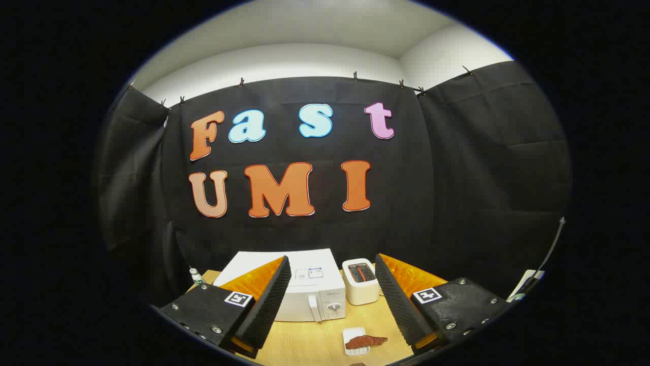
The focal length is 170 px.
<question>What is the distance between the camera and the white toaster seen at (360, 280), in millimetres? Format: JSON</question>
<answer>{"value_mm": 489}</answer>
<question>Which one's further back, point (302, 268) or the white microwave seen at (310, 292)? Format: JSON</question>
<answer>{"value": "point (302, 268)"}</answer>
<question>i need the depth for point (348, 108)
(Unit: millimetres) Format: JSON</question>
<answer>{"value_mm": 828}</answer>
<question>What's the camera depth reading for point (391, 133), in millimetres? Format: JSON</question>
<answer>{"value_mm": 865}</answer>
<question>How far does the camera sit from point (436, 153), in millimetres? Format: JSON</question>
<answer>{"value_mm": 863}</answer>
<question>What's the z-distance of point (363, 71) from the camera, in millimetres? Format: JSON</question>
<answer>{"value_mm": 878}</answer>
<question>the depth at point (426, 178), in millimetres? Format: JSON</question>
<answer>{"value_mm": 881}</answer>
